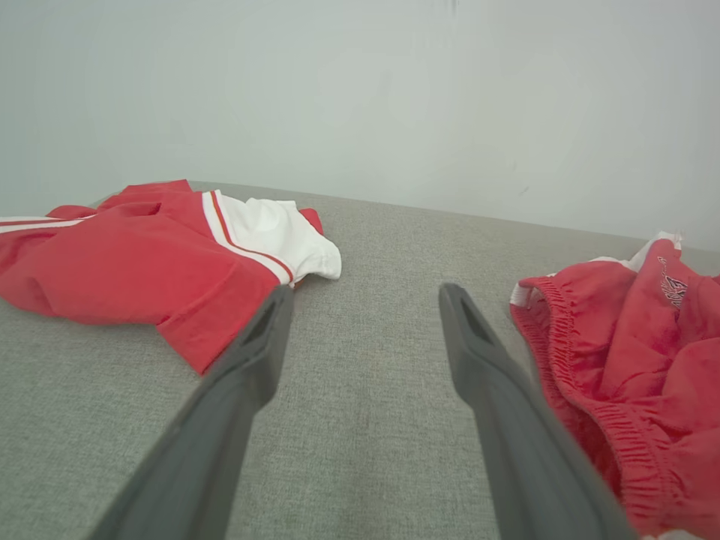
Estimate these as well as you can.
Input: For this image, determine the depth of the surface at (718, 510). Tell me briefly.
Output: It's roughly 13.4 cm from the lens.
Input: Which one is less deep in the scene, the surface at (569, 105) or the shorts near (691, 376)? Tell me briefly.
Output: The closer one is the shorts near (691, 376).
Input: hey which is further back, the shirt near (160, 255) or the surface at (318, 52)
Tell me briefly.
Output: The surface at (318, 52) is deeper.
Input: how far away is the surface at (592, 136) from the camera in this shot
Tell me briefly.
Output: Somewhere near 56.8 cm.
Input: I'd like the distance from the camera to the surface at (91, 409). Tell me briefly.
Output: That's 18.4 cm.
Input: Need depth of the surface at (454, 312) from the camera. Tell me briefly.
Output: The camera is 9.4 cm from the surface at (454, 312).
